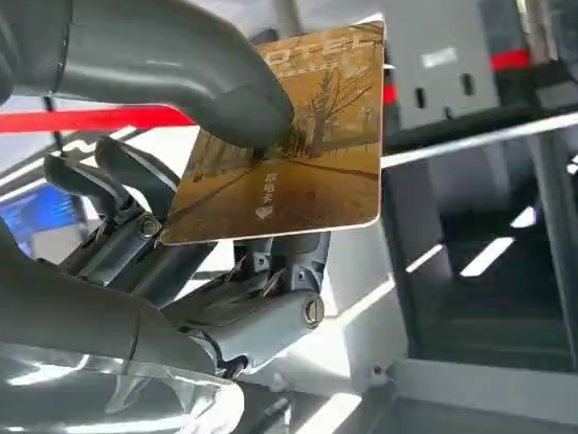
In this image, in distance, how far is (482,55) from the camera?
95.2cm

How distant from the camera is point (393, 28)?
1018 mm

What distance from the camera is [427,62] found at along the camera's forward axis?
999 millimetres

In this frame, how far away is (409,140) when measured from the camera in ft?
3.356

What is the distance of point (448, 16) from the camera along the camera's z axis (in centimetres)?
96.3

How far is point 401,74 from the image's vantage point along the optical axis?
102.7cm

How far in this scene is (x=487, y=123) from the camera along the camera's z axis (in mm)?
950

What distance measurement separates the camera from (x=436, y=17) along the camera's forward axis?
97.4cm
